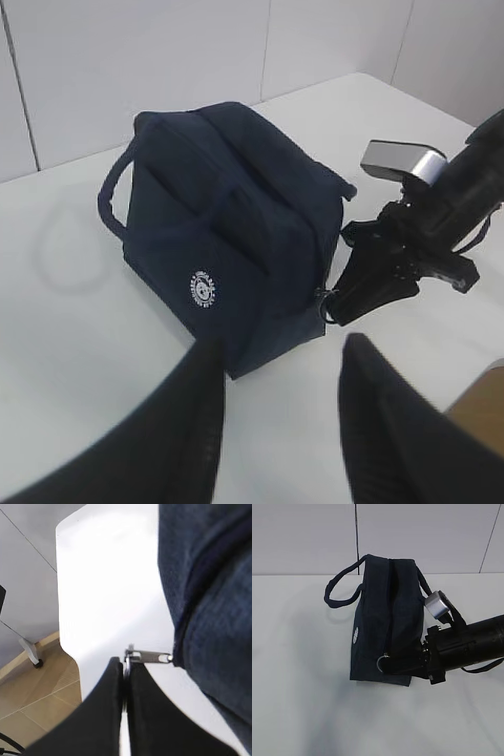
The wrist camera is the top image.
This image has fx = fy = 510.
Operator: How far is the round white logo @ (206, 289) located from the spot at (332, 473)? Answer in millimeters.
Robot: 191 millimeters
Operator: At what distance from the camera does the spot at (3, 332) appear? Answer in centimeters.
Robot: 51.7 centimeters
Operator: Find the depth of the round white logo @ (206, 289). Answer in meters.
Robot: 0.472 meters
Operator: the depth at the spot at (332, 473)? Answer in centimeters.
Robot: 44.8 centimeters
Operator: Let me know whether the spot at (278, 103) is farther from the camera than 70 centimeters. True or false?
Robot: true
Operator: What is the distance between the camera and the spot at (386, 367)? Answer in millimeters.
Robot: 100 millimeters
